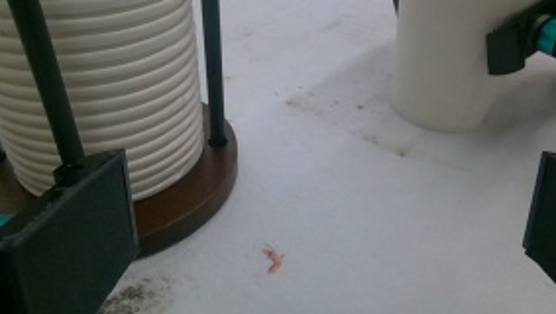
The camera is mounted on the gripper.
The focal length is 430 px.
Depth reading at the point at <319, 205>? (in centimeters)
17.9 cm
The point at <118, 175>: more than 3.8 cm from the lens or not?
yep
Depth reading at the point at <376, 185>? (in centimeters)
19.0 cm
What is the distance between the camera and the point at <293, 291>? (in centimeters)
14.5 cm
Distance of the point at <217, 293> from the lens? (in centimeters)
14.3 cm
distance camera the point at <40, 122>
(in centimeters)
13.6 cm
